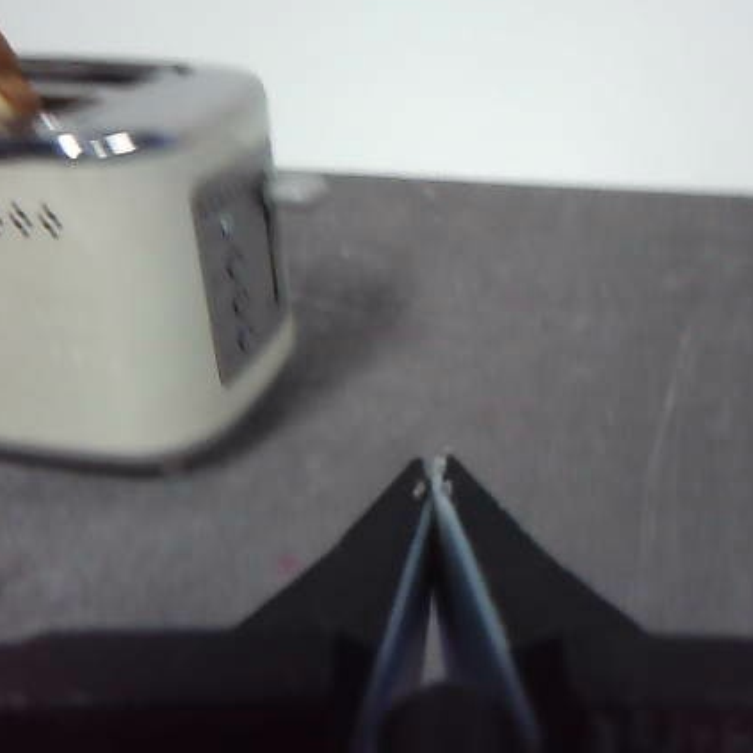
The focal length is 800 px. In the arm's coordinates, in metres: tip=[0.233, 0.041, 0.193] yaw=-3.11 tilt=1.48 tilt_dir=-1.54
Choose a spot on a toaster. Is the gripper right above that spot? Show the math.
Toaster: at (47, 266)
Going straight down, the gripper lands: below the picture
Error right in the picture ≈ -0.162 m
Error up in the picture ≈ 0.217 m
Picture right, in the arm's axes = (cos(yaw), sin(yaw)) = (cos(-3.11), sin(-3.11)) = (-1.000, -0.032)
Picture up, in the arm's axes = (-sin(yaw), cos(yaw)) = (0.032, -1.000)
Move = error right * picture right + error up * picture up = -0.162 * (-1.000, -0.032) + 0.217 * (0.032, -1.000) = (0.169, -0.212) m
Goal = tip + move = (0.233, 0.041) + (0.169, -0.212) = (0.402, -0.171) m
Distance to move = sqrt(0.169^2 + (-0.212)^2) = 0.271 m
Lined up (within 0.02 m)? 0.271 >= 0.02, so no
